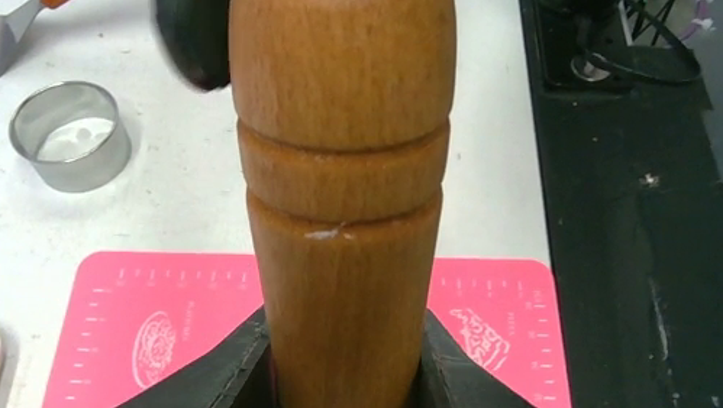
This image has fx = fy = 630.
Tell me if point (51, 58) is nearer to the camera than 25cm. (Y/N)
N
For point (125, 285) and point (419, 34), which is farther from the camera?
Point (125, 285) sits farther back.
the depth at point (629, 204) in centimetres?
About 42.7cm.
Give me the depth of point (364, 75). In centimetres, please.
7.0cm.
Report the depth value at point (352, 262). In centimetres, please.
8.4cm from the camera.
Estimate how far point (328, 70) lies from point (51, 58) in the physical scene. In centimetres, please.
Best guess: 49.6cm.
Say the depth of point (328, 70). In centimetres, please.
Approximately 7.0cm.
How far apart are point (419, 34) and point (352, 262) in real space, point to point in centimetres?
Around 3.1cm, point to point.
